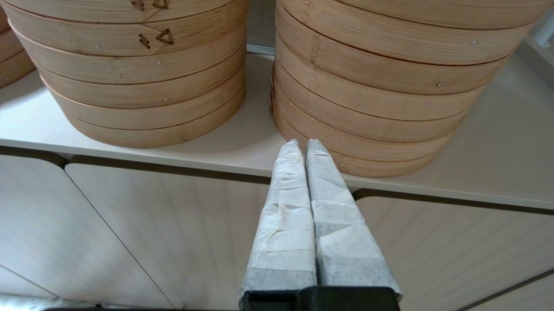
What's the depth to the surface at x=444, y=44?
20.4 centimeters

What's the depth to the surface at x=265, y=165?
33.2 centimeters

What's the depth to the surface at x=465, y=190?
31.9 centimeters

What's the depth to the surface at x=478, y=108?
41.6 centimeters

